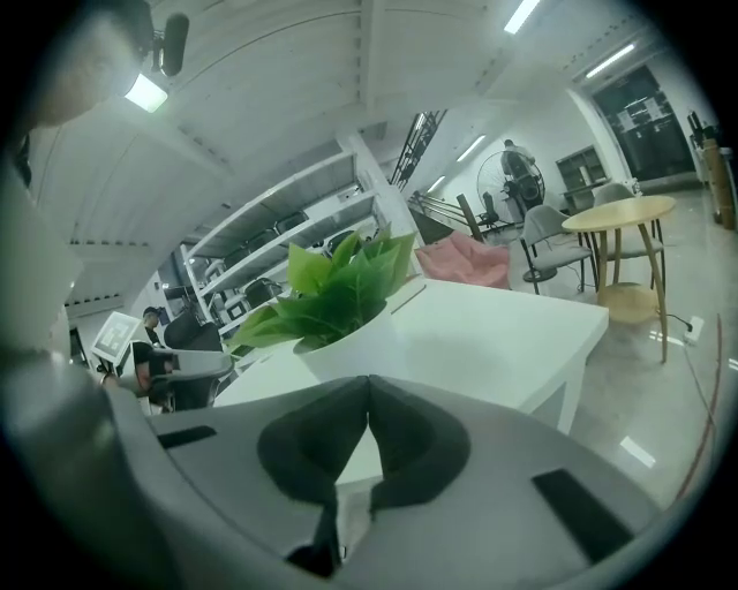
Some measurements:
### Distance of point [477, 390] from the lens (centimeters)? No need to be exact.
13

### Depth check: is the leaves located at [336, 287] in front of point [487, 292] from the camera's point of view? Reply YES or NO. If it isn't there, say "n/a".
YES

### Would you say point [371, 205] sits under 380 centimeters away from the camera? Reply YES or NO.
YES

